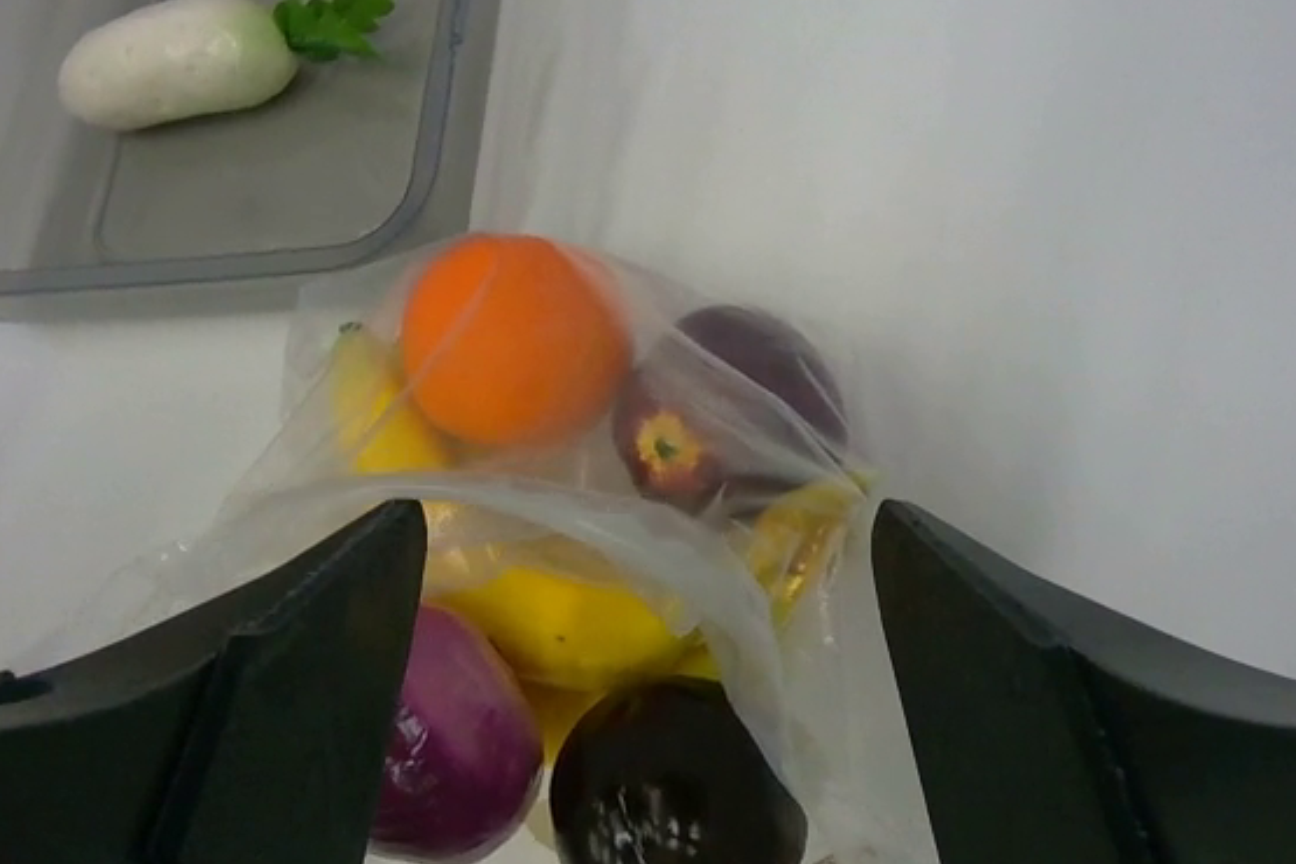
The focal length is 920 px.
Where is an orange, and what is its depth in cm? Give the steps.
Pixel: (514, 344)
Opposite edges: (400, 339), (629, 339)
Size in the image = 629 − 400 = 229 px
Real size ≈ 7.2 cm
Distance from the camera = focal length × real size ÷ size in the image = 920 × 7.2 ÷ 229 = 28.9 cm
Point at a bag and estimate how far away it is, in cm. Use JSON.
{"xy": [624, 449], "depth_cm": 28.4}
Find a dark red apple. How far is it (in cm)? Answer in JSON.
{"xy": [732, 405], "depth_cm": 28.6}
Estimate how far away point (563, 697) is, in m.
0.264
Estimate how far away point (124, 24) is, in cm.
44.2
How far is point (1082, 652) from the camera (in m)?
0.084
